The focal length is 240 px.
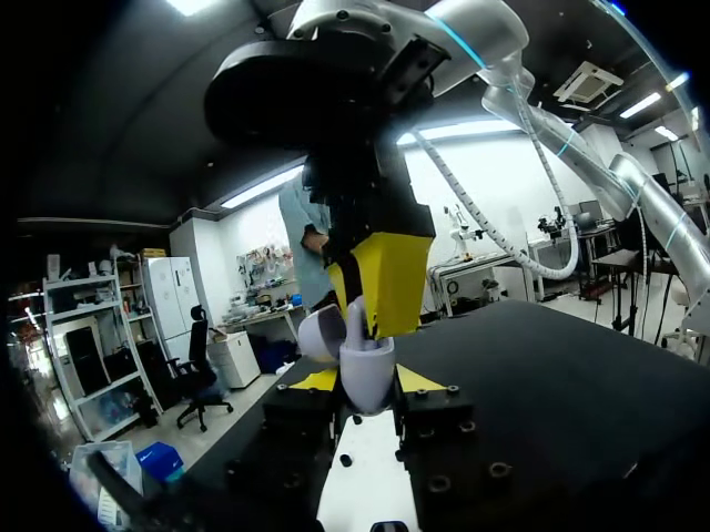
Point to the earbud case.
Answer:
(367, 369)

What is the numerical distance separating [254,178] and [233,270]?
1.551 meters

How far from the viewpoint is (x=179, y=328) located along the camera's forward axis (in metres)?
2.271

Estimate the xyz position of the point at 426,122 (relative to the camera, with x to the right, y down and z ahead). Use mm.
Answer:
(707, -2012, 2464)

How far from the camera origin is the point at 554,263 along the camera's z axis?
2.720m

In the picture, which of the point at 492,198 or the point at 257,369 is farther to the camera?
the point at 492,198

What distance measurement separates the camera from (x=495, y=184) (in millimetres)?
2777

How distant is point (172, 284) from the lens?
2.347 metres

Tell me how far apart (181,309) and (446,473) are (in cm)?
356.0

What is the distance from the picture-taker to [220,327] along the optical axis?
271.1 centimetres

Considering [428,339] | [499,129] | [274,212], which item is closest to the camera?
[428,339]

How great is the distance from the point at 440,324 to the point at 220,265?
381.3 cm

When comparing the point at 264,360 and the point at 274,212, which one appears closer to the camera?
the point at 264,360

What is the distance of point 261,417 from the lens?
13.36 inches

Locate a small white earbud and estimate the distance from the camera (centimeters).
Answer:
(356, 324), 9.6 centimeters

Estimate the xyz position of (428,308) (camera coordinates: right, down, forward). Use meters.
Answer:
(0.781, 0.407, 3.119)

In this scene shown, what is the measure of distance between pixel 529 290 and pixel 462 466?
2.760m

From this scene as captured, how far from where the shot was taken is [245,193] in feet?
9.267

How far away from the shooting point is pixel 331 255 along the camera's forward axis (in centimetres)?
11.4
